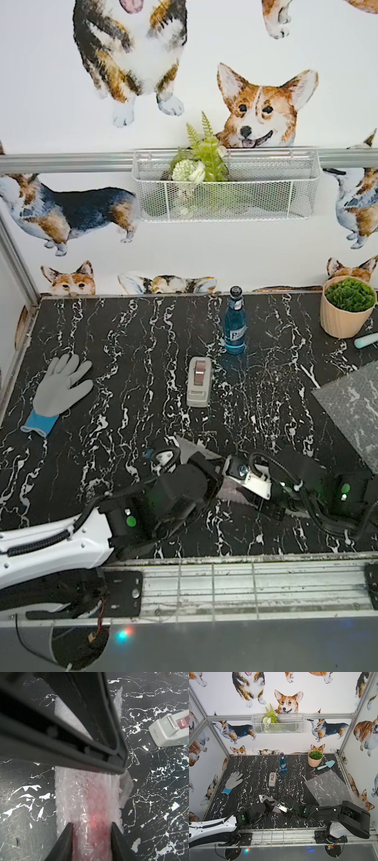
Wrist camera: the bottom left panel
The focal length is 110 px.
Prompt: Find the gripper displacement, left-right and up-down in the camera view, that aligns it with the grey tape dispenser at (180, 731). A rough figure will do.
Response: right 0.18 m, then up 0.05 m

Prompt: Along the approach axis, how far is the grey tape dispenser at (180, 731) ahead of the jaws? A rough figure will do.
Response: 0.16 m

